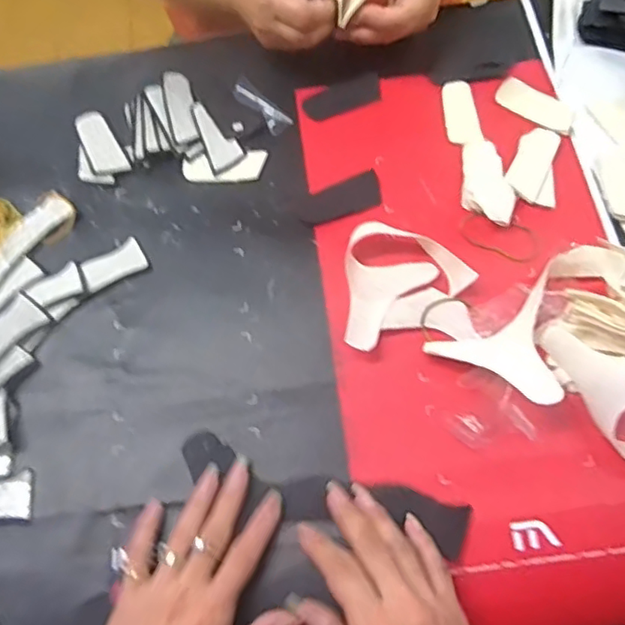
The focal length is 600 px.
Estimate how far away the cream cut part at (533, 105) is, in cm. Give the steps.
Edges: (498, 88), (571, 126)
Physical size ≈ 7.1 cm
Size in the image = √((571 − 498)² + (126 − 88)²) = 82 px
Distance = focal length × physical size / size in the image = 600 × 7.1 / 82 = 52.0 cm
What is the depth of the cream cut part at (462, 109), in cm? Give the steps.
Edges: (452, 81), (466, 144)
Physical size ≈ 5.6 cm
Size in the image = √((466 − 452)² + (144 − 81)²) = 65 px
Distance = focal length × physical size / size in the image = 600 × 5.6 / 65 = 51.7 cm
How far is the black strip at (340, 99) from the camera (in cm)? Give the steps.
Edges: (302, 110), (379, 83)
Physical size ≈ 7.4 cm
Size in the image = √((379 − 302)² + (110 − 83)²) = 82 px
Distance = focal length × physical size / size in the image = 600 × 7.4 / 82 = 54.1 cm
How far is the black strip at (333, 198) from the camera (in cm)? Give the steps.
Edges: (296, 215), (379, 183)
Physical size ≈ 7.3 cm
Size in the image = √((379 − 296)² + (215 − 183)²) = 89 px
Distance = focal length × physical size / size in the image = 600 × 7.3 / 89 = 49.2 cm
